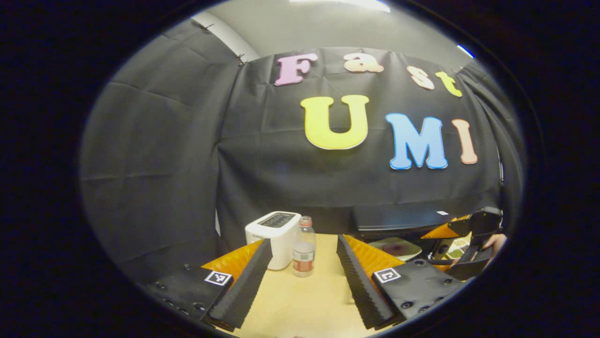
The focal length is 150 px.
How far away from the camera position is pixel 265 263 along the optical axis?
110 mm

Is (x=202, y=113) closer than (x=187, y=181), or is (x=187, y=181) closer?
(x=187, y=181)

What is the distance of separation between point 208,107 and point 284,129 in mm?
498

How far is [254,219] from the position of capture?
756 millimetres

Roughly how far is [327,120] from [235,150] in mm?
538

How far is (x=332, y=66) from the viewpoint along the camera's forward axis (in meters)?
0.726

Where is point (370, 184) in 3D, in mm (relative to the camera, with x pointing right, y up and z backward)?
(320, -65, -626)

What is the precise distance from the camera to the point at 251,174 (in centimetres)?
76.8

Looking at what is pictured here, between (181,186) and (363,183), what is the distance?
0.844 m

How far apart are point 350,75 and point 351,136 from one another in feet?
1.564

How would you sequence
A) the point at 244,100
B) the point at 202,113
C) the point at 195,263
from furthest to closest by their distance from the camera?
the point at 244,100 > the point at 202,113 > the point at 195,263

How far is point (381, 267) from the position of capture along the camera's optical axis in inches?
2.80

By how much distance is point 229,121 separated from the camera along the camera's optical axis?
0.830m

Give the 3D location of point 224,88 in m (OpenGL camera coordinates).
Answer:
(-0.528, 0.665, -0.798)

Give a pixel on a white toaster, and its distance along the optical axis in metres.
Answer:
(274, 236), 0.376 metres

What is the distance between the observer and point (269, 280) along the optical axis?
0.330m

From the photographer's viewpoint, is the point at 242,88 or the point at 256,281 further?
the point at 242,88

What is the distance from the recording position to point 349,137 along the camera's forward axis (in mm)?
657
